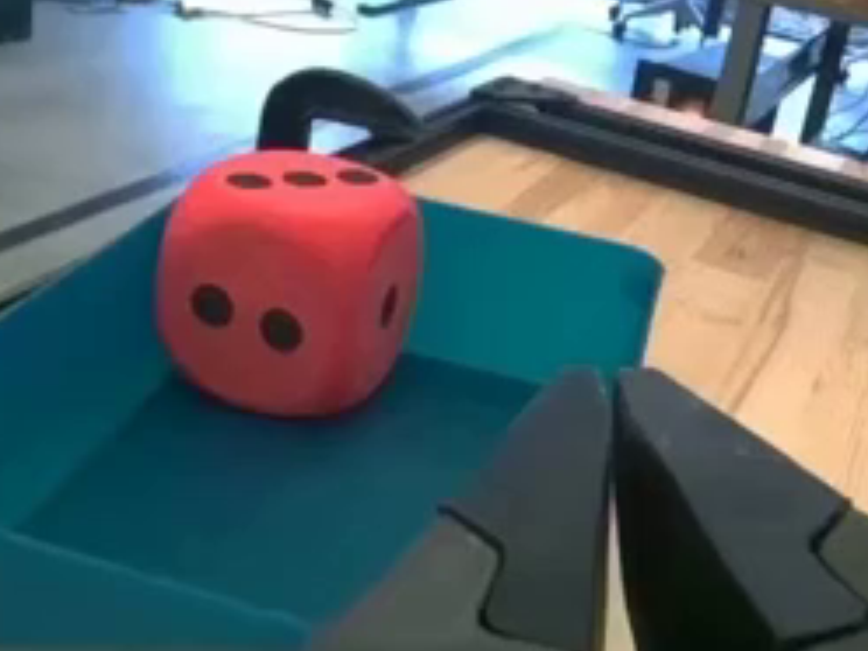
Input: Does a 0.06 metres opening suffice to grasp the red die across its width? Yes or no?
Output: no
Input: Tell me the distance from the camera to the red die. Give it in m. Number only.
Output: 0.397
